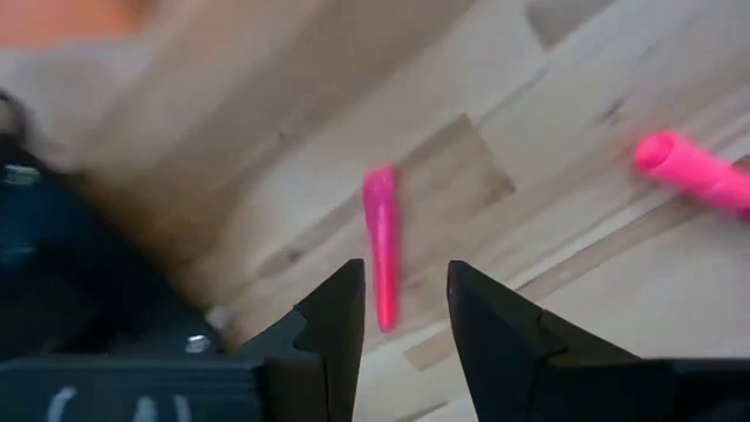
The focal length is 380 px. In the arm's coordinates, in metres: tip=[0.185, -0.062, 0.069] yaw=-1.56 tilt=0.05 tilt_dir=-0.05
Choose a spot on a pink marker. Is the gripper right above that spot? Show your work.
Pink marker: pixel (381, 240)
Going straight down, the gripper lands at: (399, 208)
Error right in the picture ≈ -0.008 m
Error up in the picture ≈ -0.015 m
Picture right, in the arm's axes = (cos(yaw), sin(yaw)) = (cos(-1.56), sin(-1.56)) = (0.011, -1.000)
Picture up, in the arm's axes = (-sin(yaw), cos(yaw)) = (1.000, 0.011)
Move = error right · picture right + error up · picture up = -0.008 · (0.011, -1.000) + (-0.015) · (1.000, 0.011) = (-0.015, 0.008) m
Goal = tip + move = (0.185, -0.062) + (-0.015, 0.008) = (0.170, -0.054) m
Length of the move = √((-0.015)² + 0.008²) = 0.017 m
Lined up (within 0.02 m)? 0.017 < 0.02, so yes
